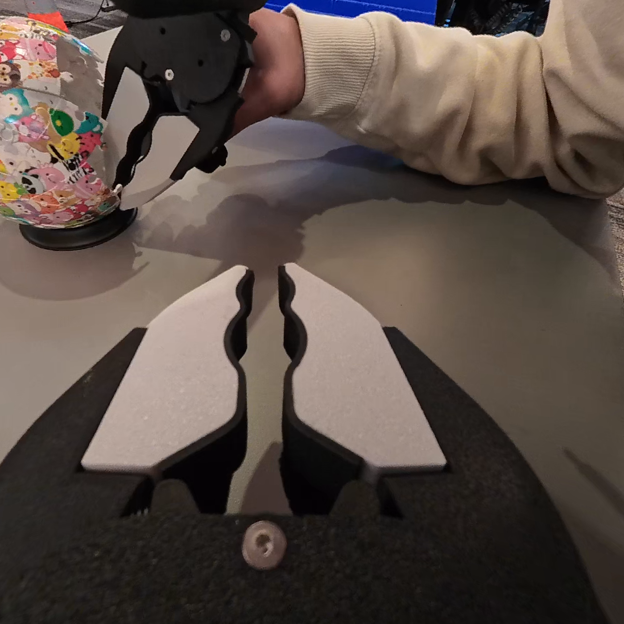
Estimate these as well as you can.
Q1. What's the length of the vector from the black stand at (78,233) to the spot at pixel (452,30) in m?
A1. 0.338 meters

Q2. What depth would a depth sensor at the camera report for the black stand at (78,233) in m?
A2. That's 0.253 meters.

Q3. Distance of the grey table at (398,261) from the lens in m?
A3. It's 0.294 meters away.

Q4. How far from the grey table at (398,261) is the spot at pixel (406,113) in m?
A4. About 0.122 meters apart.

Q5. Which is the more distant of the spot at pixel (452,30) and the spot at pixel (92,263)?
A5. The spot at pixel (452,30).

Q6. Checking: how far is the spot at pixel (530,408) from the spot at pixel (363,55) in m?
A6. They're about 0.261 meters apart.

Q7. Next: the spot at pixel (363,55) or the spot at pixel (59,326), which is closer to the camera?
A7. Going with the spot at pixel (59,326).

